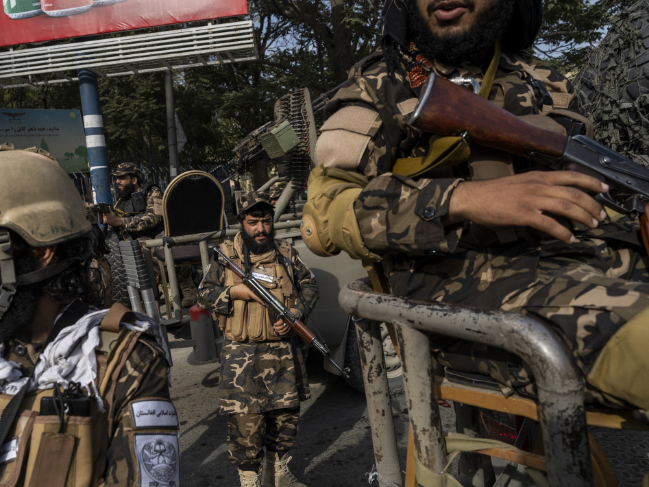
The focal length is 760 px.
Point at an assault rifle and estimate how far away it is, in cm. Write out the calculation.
Location: (280, 309)
Endpoints: (214, 250), (347, 373)
Size in pixels = sqrt((347 - 214)^2 + (373 - 250)^2) = 181 px
True size: about 85.6 cm
Distance from the camera = focal length * true size / size in pixels = 760 * 85.6 / 181 = 359.4 cm
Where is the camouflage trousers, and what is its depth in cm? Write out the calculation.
Location: (261, 434)
Endpoints: (229, 448), (300, 416)
Size in pixels = sqrt((300 - 229)^2 + (448 - 416)^2) = 78 px
True size: about 35.5 cm
Distance from the camera = focal length * true size / size in pixels = 760 * 35.5 / 78 = 345.9 cm
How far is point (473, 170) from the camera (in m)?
1.943
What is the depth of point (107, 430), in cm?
200.3
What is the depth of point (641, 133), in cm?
334.3
